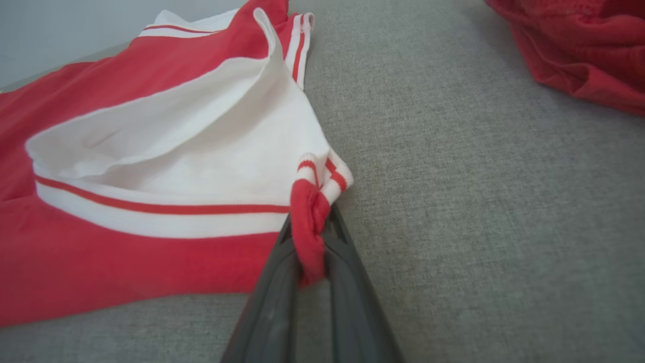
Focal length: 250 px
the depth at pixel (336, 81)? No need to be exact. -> 6 in
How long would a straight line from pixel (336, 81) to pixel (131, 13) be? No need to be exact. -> 21 in
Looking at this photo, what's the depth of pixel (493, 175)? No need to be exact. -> 4 in
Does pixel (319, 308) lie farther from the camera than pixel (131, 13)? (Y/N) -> N
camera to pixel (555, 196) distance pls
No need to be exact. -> 4 in
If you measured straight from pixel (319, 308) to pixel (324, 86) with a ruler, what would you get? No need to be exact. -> 5 in
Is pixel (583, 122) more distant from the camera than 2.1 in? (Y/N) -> Y
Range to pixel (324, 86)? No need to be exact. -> 6 in
